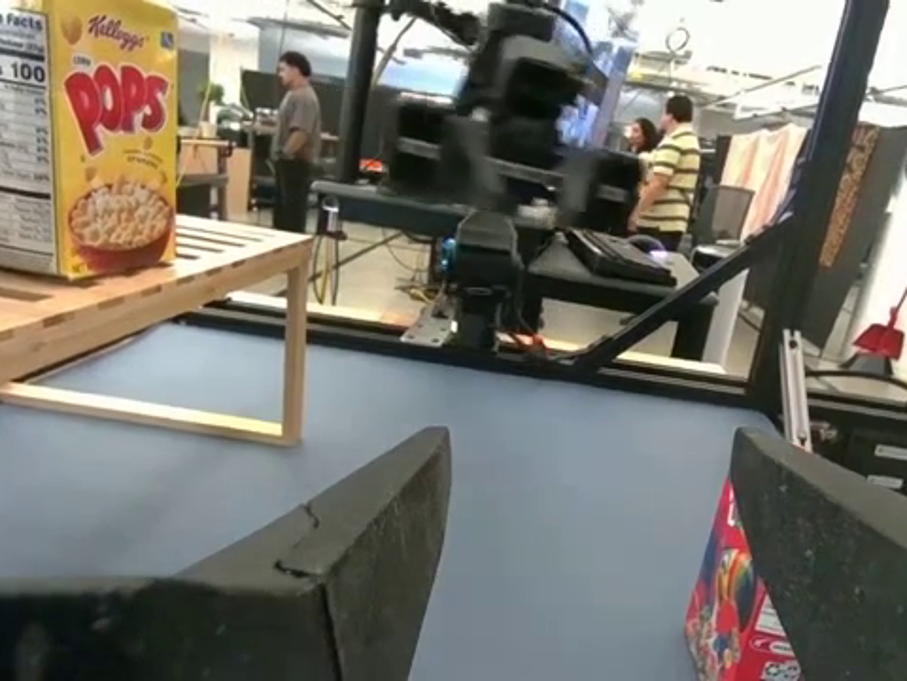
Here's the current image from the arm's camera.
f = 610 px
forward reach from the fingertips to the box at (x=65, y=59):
16 cm
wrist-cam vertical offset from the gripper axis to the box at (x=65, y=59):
Up: 8 cm
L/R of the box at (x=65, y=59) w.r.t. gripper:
Left
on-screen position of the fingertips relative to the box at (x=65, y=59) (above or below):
Below
